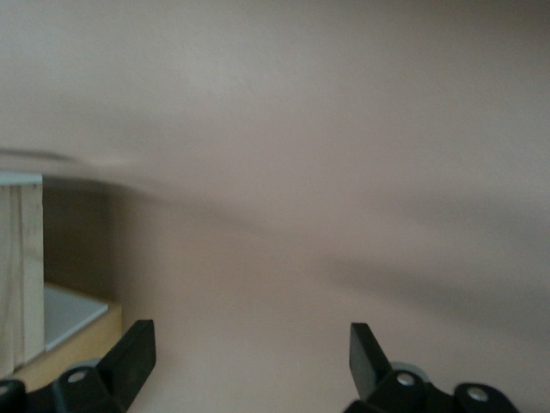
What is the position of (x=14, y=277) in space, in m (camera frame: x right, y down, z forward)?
(-0.278, 0.073, 0.348)

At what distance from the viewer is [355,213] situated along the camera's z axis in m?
0.376

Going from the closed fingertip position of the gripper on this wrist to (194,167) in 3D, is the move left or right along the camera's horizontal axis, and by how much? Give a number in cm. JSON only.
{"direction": "left", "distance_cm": 9.1}

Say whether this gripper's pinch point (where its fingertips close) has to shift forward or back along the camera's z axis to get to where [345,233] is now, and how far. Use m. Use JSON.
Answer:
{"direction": "forward", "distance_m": 0.220}

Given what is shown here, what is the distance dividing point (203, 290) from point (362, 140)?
0.917 feet

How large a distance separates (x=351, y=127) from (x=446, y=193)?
0.121 metres

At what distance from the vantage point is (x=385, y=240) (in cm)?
37.4

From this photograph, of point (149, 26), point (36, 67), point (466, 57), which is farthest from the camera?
point (36, 67)

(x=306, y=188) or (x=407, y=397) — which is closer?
(x=407, y=397)

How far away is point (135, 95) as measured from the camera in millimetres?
410

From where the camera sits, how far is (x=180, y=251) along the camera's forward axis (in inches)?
17.43

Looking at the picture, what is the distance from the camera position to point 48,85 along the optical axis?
43.9 centimetres

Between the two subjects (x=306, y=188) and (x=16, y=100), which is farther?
(x=16, y=100)

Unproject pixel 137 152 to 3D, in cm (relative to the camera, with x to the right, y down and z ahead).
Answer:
(-17.9, -7.1, 42.6)

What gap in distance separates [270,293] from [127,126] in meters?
0.280

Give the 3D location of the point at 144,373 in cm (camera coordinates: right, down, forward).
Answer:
(-5.6, 7.0, 14.0)

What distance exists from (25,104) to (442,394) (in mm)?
568

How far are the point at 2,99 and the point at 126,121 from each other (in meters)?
0.202

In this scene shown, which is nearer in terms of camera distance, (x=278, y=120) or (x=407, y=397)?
(x=407, y=397)

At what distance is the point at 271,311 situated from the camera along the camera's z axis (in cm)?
42.9

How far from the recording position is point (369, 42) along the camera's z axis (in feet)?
1.098

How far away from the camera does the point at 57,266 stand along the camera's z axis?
503mm

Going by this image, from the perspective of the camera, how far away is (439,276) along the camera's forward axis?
0.368 metres

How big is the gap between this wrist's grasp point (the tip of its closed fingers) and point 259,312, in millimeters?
281

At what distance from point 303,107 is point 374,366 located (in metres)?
0.299

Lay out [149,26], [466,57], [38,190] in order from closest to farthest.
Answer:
[466,57]
[38,190]
[149,26]

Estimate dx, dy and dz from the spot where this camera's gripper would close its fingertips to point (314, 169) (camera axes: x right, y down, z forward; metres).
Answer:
(0.053, -0.103, 0.212)
